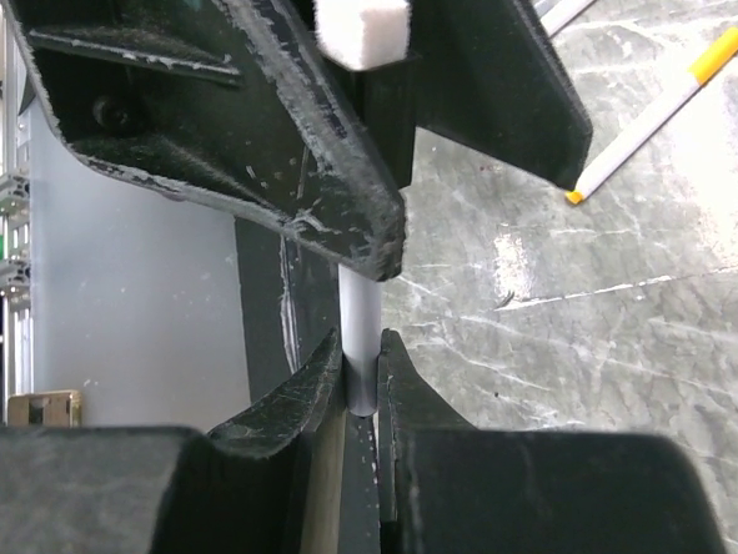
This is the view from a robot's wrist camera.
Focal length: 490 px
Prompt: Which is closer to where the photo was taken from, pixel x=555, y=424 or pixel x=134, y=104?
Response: Pixel x=134, y=104.

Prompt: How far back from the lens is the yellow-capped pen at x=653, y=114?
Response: 0.285 m.

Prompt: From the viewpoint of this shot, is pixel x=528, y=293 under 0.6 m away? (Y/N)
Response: Y.

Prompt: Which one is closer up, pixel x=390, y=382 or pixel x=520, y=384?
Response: Pixel x=390, y=382.

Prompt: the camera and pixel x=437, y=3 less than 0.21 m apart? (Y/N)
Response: Y.

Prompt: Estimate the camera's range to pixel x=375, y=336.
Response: 0.116 m.

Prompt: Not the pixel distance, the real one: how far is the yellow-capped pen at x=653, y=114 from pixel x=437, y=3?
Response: 0.239 m.

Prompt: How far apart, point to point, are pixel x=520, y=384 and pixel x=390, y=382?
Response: 0.239 m.

